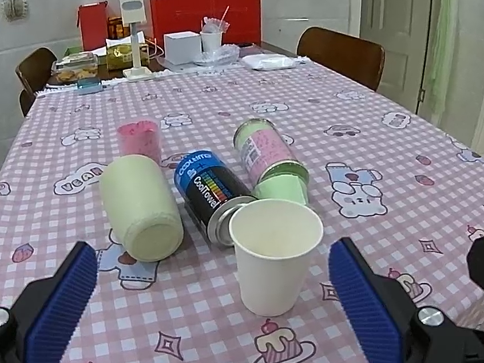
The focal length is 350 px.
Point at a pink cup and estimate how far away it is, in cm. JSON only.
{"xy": [138, 139], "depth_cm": 47.3}
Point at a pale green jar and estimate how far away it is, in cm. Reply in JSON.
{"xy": [141, 206], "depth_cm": 32.9}
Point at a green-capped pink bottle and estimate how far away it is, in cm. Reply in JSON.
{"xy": [270, 159], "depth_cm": 40.6}
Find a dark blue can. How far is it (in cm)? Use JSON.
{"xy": [210, 190], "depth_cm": 35.8}
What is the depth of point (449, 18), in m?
1.818
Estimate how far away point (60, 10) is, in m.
1.240
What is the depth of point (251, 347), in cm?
25.7
